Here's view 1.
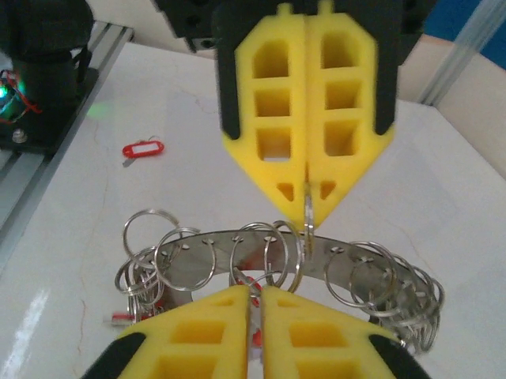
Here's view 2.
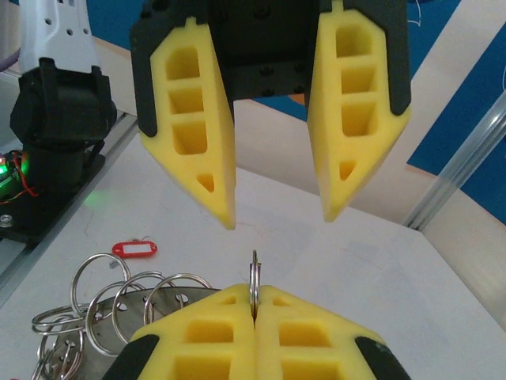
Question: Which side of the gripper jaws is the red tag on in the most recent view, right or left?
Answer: Left.

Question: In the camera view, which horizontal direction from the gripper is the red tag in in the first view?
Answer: Left.

